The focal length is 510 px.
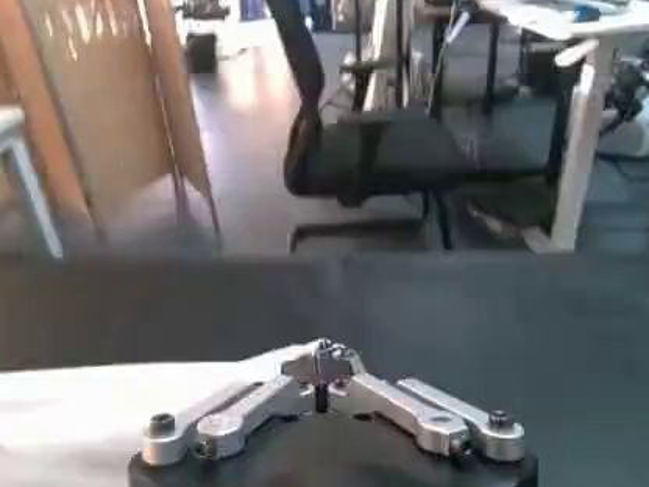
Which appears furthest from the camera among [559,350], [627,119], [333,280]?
[627,119]

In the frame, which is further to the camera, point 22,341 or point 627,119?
point 627,119

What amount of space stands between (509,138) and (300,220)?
1310 mm

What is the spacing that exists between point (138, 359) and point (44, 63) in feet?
6.308

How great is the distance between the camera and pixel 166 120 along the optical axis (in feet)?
7.808

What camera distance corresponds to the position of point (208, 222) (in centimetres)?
235.2

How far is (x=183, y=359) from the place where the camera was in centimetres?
36.8

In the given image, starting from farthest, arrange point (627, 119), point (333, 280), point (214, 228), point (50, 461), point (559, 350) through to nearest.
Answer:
point (214, 228)
point (627, 119)
point (333, 280)
point (559, 350)
point (50, 461)

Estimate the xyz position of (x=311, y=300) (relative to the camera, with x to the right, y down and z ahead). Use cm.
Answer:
(-1.2, 4.7, 41.9)

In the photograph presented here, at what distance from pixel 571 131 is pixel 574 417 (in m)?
1.432

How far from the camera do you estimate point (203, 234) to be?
226.6 centimetres

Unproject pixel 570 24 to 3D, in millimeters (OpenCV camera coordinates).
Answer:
(629, -563, 1338)

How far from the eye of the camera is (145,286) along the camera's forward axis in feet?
1.482

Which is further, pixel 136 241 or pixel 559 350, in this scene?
pixel 136 241

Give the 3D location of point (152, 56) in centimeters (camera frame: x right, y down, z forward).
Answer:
(-77.8, -83.8, 223.3)

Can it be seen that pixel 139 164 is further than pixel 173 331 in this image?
Yes

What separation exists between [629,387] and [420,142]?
4.171 ft

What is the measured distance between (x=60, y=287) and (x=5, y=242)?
6.413 ft

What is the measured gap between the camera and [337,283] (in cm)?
43.6

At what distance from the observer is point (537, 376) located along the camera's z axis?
33.6 cm

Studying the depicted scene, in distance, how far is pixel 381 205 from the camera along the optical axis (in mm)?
2326

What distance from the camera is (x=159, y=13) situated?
1.922 m

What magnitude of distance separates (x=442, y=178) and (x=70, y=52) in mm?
1529
